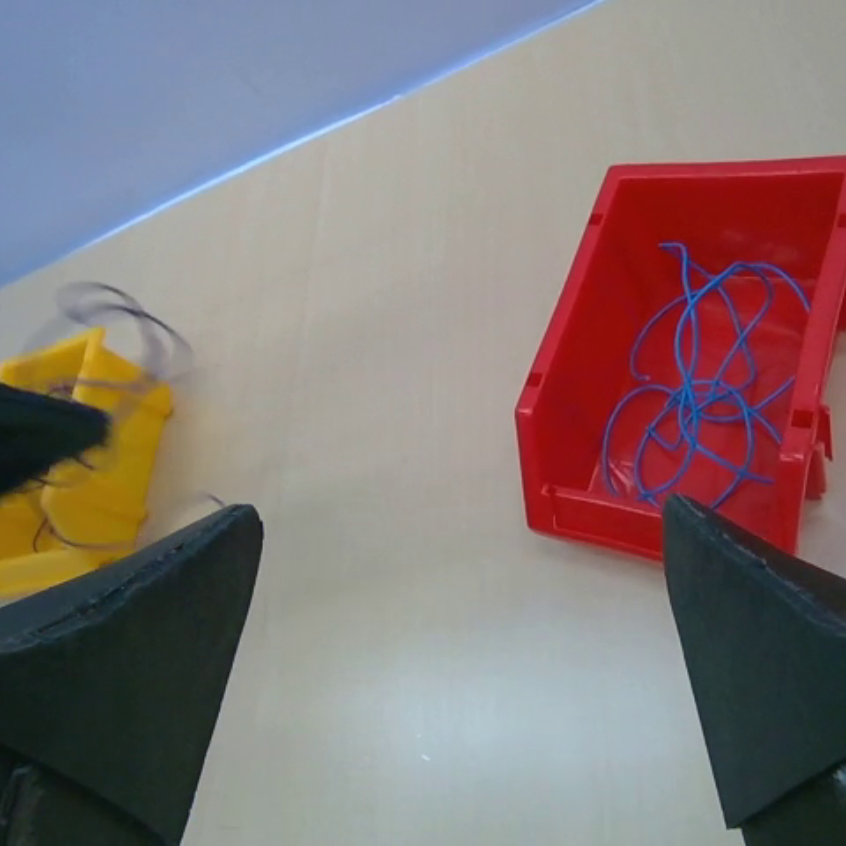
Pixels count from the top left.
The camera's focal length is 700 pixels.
Does the end effector need a leftward or rightward shift to align with the glossy red plastic bin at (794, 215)? Use a full sentence.
Aligning the TCP with the glossy red plastic bin requires a shift to the right.

How far should I advance the hand so its fingertips are level with the glossy red plastic bin (cm)? Use a full sentence.
In the gripper's forward direction, the gap from the tips to the glossy red plastic bin measures 19.3 centimetres.

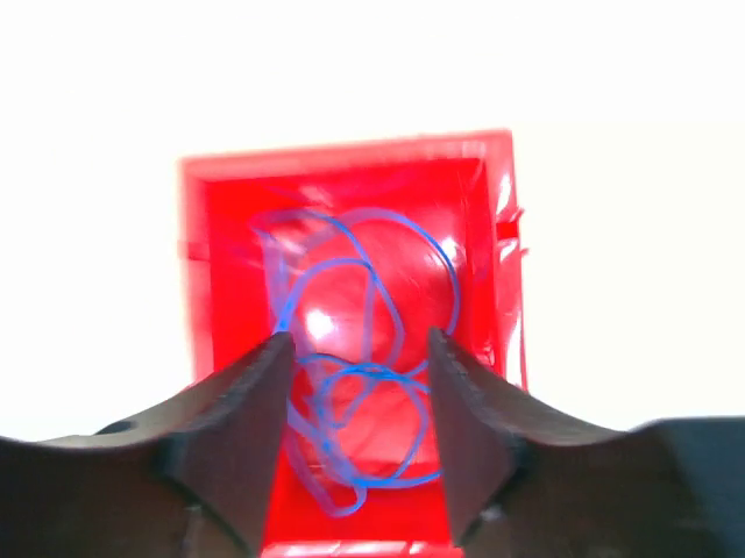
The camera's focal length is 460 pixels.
Does the end effector need a leftward or rightward shift to align with the glossy red plastic bin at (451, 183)? Use a full sentence.
Aligning the TCP with the glossy red plastic bin requires a shift to the right.

How far should I advance the hand so its fingertips are level with the glossy red plastic bin (cm)? Use a full sentence.
In the gripper's forward direction, the gap from the tips to the glossy red plastic bin measures 7.1 centimetres.

